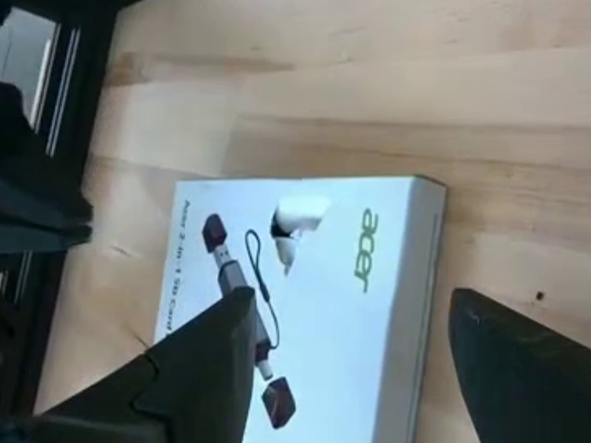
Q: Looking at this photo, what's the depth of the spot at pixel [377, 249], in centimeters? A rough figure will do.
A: About 13 centimeters from the camera.
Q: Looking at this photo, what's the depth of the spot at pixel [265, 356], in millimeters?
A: I'd say 157 millimeters.
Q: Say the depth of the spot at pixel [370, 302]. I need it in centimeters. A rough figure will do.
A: Somewhere near 13 centimeters.
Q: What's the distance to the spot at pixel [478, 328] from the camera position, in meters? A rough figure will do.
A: Looks like 0.09 meters.
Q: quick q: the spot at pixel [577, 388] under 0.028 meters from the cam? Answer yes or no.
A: No.
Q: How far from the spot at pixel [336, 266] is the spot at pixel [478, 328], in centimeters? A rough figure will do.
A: I'd say 6 centimeters.
